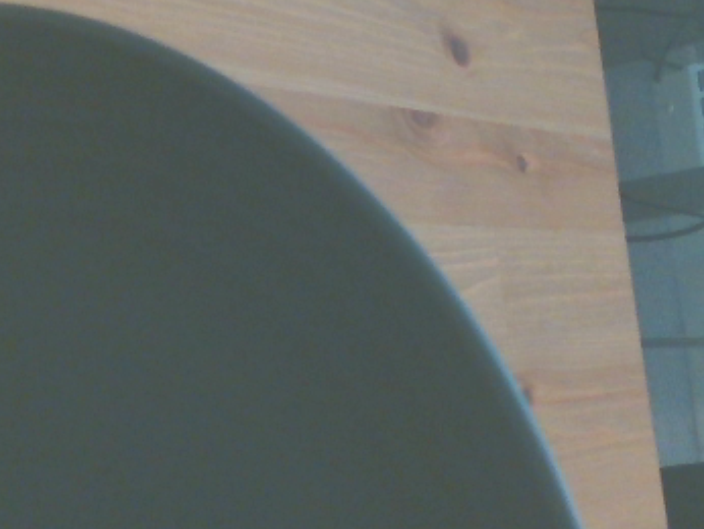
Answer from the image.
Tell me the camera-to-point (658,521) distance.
Somewhere near 57.7 cm.
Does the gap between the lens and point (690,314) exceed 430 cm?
No
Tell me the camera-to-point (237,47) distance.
Approximately 41.1 cm.
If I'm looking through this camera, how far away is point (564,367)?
Somewhere near 54.0 cm.
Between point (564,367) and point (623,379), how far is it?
Around 5.1 cm.
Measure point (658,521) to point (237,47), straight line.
Roughly 31.0 cm.
